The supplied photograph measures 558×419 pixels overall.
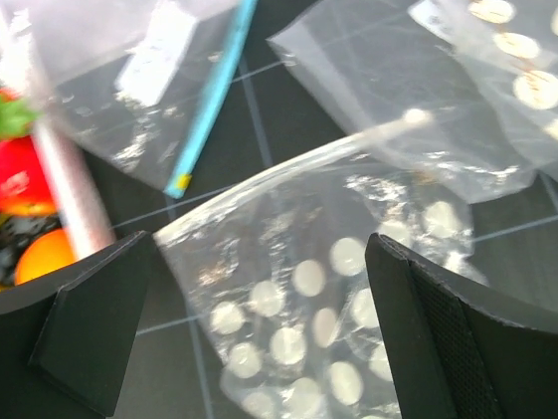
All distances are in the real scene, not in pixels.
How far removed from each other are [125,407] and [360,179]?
0.290 metres

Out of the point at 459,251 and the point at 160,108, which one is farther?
the point at 160,108

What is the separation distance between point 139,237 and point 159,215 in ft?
0.841

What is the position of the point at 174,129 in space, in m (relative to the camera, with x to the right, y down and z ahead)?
(-0.095, -0.072, 0.349)

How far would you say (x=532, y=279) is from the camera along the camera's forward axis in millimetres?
296

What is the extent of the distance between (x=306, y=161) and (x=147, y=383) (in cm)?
24.4

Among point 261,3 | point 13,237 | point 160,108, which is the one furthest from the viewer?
point 261,3

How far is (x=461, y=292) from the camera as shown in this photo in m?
0.091

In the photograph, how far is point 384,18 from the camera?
36.3cm

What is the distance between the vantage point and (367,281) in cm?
30.3

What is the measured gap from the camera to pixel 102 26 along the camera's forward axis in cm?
31.5

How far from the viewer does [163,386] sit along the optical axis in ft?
1.132

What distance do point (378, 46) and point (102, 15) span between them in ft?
0.804

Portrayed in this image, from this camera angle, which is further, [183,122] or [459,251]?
[183,122]

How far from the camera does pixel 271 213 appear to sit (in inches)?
13.51

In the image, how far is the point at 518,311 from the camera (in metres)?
0.083

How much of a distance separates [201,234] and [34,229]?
17.0cm

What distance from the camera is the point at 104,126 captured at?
312 millimetres

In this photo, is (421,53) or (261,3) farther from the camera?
(261,3)

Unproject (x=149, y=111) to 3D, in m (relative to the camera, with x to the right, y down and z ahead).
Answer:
(-0.110, -0.083, 0.325)

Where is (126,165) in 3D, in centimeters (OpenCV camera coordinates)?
(-13.2, -3.8, 33.2)

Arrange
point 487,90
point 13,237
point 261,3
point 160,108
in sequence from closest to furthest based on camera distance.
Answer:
1. point 487,90
2. point 160,108
3. point 13,237
4. point 261,3

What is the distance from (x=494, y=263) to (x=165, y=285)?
280 millimetres
